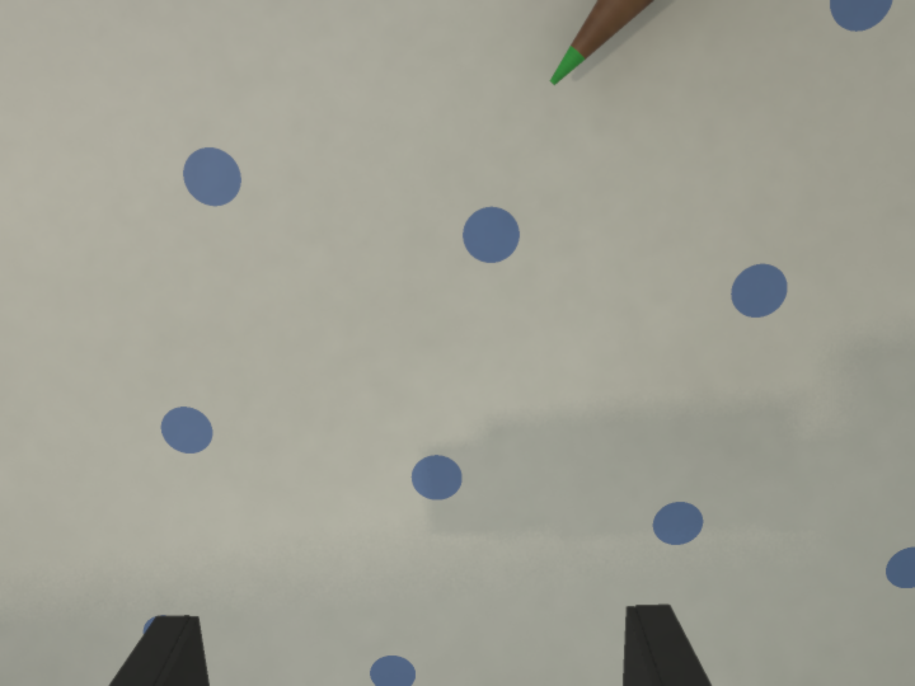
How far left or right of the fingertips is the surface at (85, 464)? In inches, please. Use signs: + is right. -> -3.1
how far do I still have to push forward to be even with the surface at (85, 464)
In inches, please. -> 2.1
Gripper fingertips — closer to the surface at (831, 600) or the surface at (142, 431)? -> surface at (142, 431)
